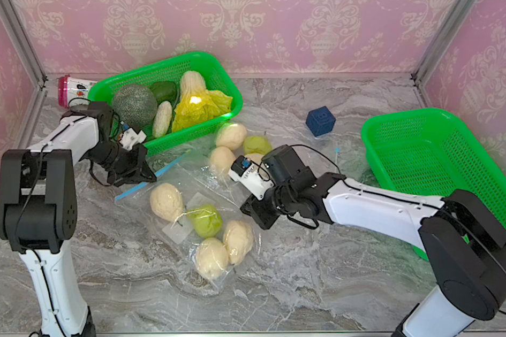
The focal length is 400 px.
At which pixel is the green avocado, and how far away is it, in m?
(168, 91), 1.116 m
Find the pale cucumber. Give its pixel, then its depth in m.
(163, 118), 1.072 m
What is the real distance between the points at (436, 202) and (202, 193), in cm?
52.0
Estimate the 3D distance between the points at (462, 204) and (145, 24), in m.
0.870
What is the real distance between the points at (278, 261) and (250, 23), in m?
0.623
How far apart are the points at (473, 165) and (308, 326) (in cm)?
55.4
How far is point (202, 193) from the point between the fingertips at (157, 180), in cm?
11.3
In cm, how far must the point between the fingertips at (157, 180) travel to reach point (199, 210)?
13.8
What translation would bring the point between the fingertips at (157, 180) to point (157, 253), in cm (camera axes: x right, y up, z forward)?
0.8, -15.3, -5.6
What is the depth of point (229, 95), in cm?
107.0
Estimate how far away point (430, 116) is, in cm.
101.1
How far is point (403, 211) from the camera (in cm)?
52.9
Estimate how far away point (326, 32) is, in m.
1.131
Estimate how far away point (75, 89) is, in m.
1.100
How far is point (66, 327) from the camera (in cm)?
63.1
